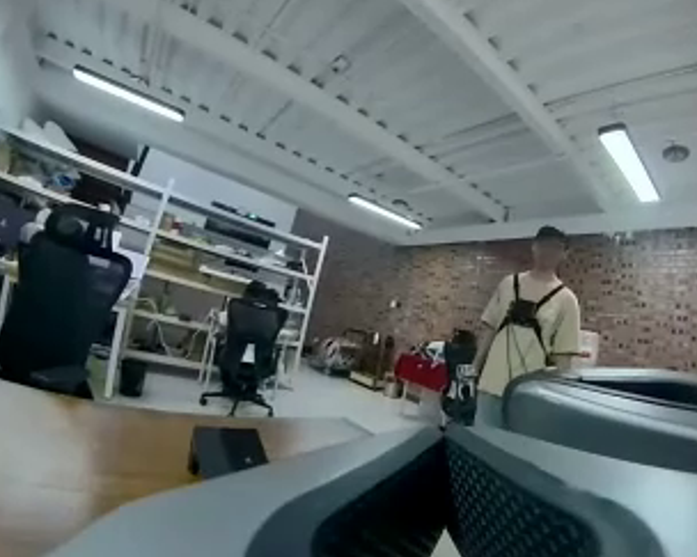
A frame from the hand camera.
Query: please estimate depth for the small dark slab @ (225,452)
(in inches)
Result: 23 in, roughly.
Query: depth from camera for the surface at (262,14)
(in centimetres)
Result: It's 219 cm away.
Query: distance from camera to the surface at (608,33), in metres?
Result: About 1.36 m from the camera.
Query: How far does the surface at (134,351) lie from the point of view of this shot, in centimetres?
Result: Maybe 349 cm.
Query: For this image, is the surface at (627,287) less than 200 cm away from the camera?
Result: No
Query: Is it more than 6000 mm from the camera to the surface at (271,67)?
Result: No
